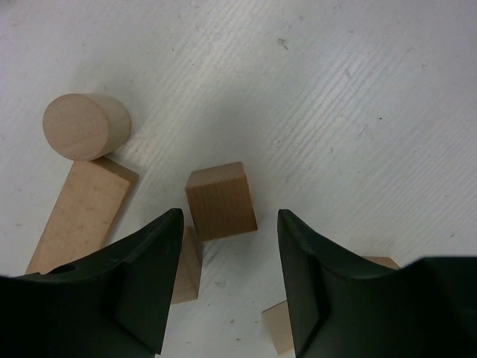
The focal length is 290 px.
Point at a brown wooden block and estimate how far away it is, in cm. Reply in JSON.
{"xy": [220, 201], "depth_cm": 13.9}
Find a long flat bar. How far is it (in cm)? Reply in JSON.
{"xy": [80, 215], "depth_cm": 15.7}
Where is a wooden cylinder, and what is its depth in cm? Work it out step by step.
Position in the image: (84, 126)
Endpoints: (86, 94), (86, 160)
Size in the image = 160 - 94 = 66 px
Actual size ~ 3.0 cm
Distance from the camera = focal length * actual size / size in the image = 290 * 3.0 / 66 = 13.2 cm
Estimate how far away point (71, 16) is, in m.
0.15
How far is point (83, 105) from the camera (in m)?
0.13
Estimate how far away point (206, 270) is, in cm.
18.8
